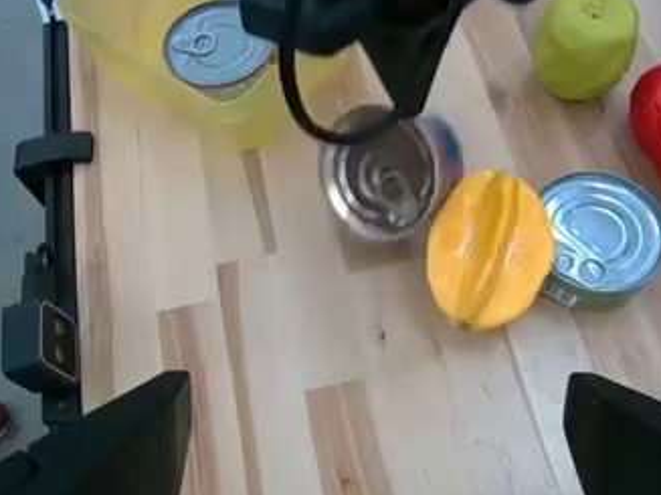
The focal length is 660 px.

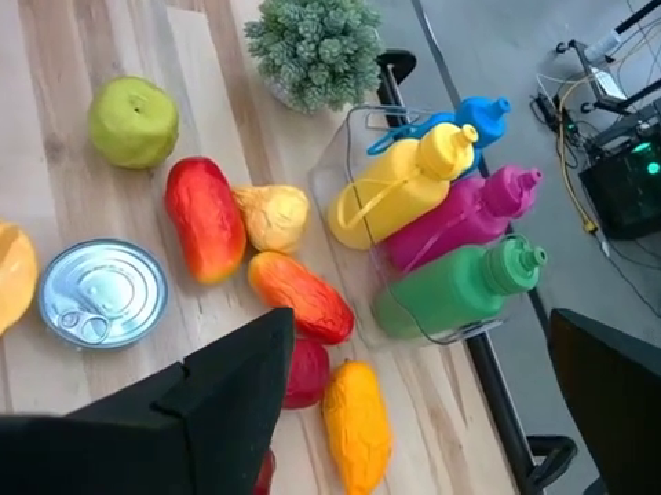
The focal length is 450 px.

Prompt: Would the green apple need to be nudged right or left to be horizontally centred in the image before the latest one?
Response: left

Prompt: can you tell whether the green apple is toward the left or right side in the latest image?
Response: left

